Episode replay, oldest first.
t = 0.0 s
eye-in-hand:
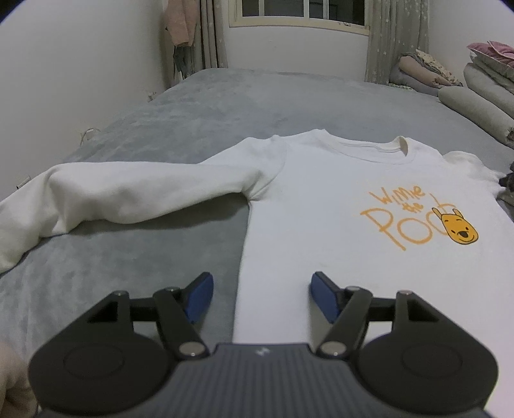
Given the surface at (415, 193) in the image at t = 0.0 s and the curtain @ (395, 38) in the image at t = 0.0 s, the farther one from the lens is the curtain @ (395, 38) in the image at t = 0.0 s.
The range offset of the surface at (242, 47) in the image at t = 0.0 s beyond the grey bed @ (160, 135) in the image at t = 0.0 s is 152cm.
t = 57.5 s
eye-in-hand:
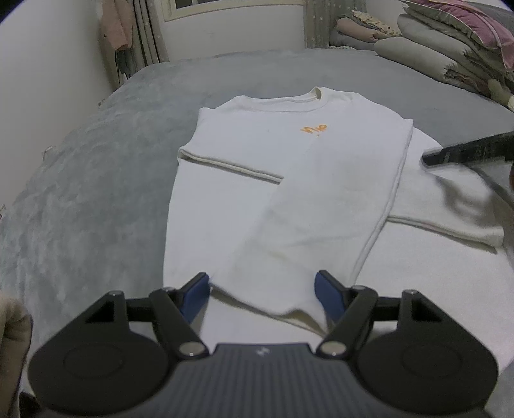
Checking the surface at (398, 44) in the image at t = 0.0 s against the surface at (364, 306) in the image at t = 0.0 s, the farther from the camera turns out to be the surface at (398, 44) in the image at t = 0.0 s.
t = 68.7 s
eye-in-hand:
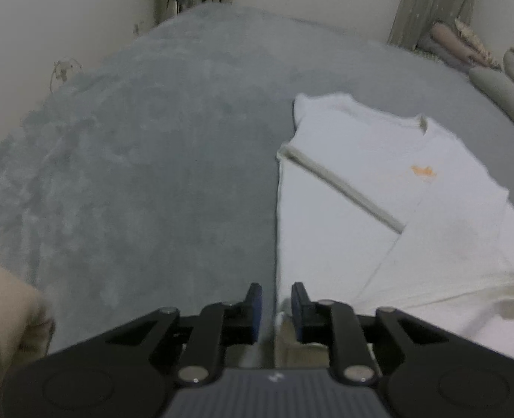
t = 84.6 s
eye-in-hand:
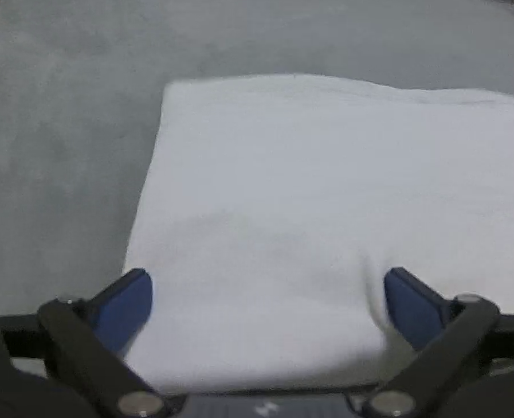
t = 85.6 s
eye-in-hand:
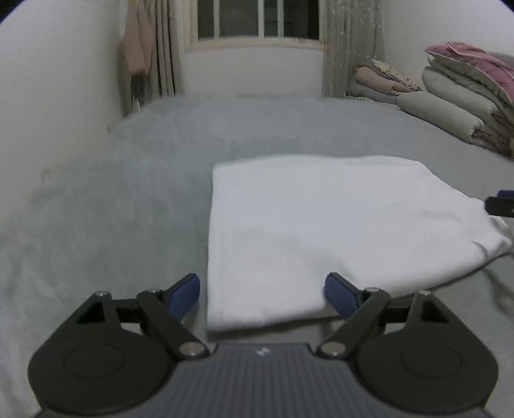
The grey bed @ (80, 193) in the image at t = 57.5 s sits 25cm from the camera.
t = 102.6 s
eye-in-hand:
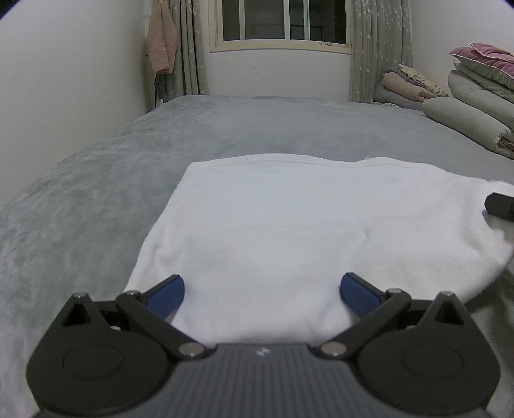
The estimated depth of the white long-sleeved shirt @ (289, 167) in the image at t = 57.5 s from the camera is 23cm.
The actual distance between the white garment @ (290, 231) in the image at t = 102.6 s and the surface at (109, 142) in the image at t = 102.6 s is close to 58cm.
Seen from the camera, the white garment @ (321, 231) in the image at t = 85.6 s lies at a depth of 19cm.
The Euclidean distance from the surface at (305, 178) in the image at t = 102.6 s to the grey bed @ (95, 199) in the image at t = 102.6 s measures 26cm.
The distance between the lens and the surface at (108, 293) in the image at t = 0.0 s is 15cm.
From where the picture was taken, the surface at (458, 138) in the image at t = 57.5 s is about 30cm away.
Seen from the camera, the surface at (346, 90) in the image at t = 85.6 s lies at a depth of 208cm.
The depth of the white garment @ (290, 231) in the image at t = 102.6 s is 18cm.
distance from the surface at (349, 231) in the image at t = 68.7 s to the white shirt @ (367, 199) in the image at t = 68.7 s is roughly 4cm
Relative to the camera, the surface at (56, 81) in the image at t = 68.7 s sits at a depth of 101cm.
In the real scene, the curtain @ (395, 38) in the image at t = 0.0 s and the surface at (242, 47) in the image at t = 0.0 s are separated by 155cm, point to point.
